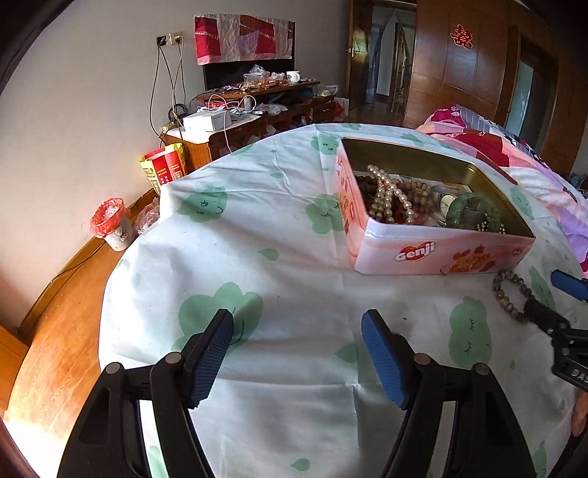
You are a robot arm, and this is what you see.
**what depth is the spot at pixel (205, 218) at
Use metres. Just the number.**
0.175

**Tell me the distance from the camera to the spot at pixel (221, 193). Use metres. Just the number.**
0.204

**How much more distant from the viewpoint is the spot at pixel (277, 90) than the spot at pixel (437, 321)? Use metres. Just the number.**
0.957

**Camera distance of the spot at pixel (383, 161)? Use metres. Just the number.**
0.241

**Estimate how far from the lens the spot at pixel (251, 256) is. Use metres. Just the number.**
0.152

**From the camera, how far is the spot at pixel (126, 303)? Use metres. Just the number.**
0.127

